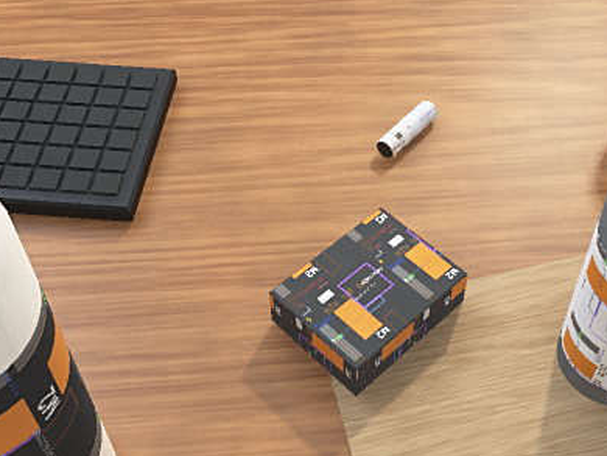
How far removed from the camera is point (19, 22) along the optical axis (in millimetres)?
696

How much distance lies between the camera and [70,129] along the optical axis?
0.598 metres

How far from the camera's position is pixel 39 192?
0.569m

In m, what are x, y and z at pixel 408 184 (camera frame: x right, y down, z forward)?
(0.068, -0.028, 0.581)

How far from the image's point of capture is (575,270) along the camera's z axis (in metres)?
0.531

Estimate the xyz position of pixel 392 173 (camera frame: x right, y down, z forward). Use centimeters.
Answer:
(5.8, -3.6, 58.7)

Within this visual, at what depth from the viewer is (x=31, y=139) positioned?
0.593 metres

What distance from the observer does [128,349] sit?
51.1cm

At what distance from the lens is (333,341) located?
18.62 inches

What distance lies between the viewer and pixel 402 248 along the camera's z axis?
1.672 ft

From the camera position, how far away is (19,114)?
608 millimetres
